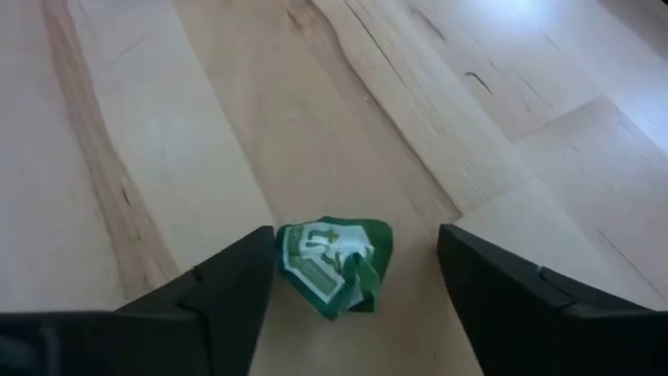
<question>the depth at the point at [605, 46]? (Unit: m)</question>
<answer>Roughly 0.13 m.</answer>
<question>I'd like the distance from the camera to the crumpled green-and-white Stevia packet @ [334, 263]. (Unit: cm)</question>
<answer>Roughly 9 cm.</answer>
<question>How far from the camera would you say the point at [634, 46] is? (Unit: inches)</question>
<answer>Roughly 5 in.</answer>
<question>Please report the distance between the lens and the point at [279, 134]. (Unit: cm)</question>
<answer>Roughly 13 cm.</answer>
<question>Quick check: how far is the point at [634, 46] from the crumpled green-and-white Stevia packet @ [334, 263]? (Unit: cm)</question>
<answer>Roughly 15 cm.</answer>
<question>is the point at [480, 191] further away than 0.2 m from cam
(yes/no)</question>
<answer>No.</answer>
